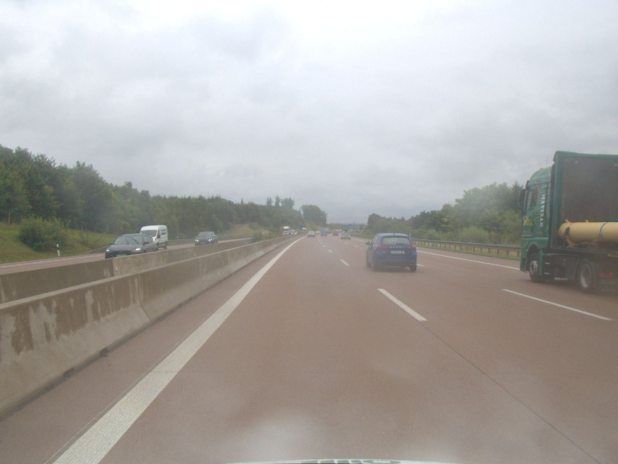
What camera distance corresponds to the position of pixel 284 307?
42.0 feet

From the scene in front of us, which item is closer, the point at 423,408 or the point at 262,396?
the point at 423,408

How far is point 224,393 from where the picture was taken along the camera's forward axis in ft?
19.7

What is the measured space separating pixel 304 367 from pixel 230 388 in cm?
127

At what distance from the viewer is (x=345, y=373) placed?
269 inches

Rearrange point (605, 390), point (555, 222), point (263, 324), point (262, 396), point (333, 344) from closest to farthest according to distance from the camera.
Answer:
1. point (262, 396)
2. point (605, 390)
3. point (333, 344)
4. point (263, 324)
5. point (555, 222)

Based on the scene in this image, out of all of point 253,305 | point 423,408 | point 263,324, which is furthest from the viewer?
point 253,305

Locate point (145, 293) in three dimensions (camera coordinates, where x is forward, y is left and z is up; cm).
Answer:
(1032, 270, -96)

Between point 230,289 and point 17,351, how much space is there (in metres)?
10.8

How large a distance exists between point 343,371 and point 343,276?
14.8 meters

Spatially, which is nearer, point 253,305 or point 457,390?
point 457,390

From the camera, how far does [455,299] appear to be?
1457 centimetres

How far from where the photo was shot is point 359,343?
28.7ft

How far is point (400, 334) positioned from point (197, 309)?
4782 mm

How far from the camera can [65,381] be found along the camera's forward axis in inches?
249

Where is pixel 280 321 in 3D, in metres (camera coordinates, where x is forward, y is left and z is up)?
(10.71, 0.49, -1.46)

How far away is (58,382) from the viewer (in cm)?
622

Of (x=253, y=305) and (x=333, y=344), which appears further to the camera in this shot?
(x=253, y=305)

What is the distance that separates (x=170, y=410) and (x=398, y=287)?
12858 mm

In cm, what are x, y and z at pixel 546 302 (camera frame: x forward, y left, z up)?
(1396, -533, -151)

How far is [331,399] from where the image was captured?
5.81 m

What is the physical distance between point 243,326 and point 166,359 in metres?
2.62

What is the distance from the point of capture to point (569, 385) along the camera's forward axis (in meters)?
6.39
